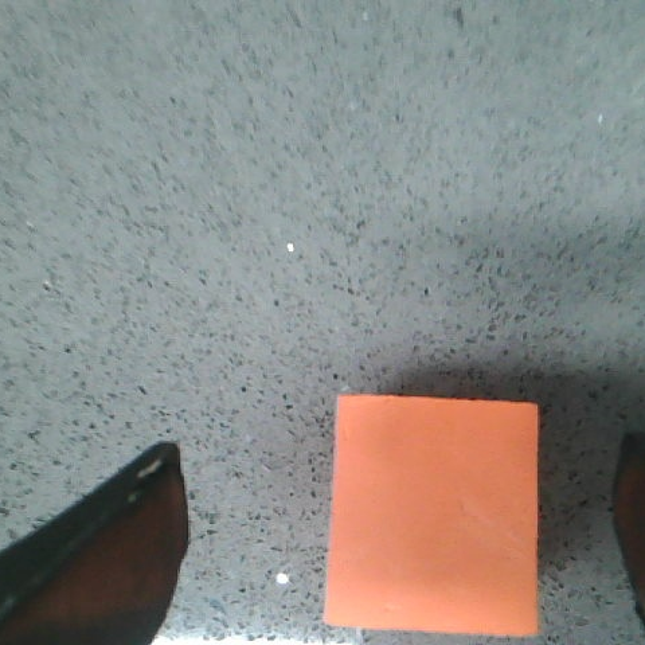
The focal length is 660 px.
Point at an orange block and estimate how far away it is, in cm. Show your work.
Location: (434, 544)
Edges: (333, 509), (537, 519)
Apparent size = sqrt((537 - 333)**2 + (519 - 509)**2) = 204 px
True size ~ 5.7 cm
Distance from the camera = focal length * true size / apparent size = 660 * 5.7 / 204 = 18.4 cm
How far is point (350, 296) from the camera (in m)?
0.265
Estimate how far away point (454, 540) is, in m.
0.184
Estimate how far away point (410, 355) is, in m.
0.260
